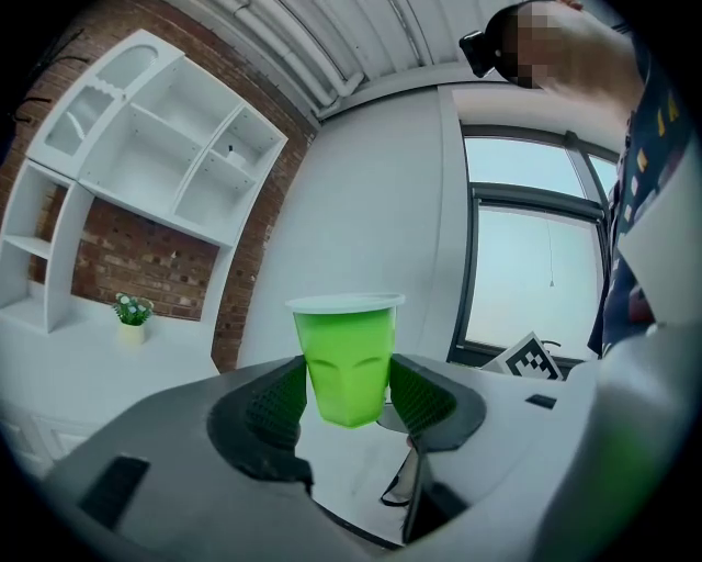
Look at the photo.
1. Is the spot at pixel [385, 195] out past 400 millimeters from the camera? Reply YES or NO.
YES
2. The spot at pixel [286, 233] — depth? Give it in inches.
Roughly 40.0 inches from the viewpoint.
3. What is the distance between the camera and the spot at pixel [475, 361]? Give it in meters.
0.579 meters, roughly.
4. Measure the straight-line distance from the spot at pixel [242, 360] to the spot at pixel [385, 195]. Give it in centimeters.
About 134.8 centimeters, straight-line.
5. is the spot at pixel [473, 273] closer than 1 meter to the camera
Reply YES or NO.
YES
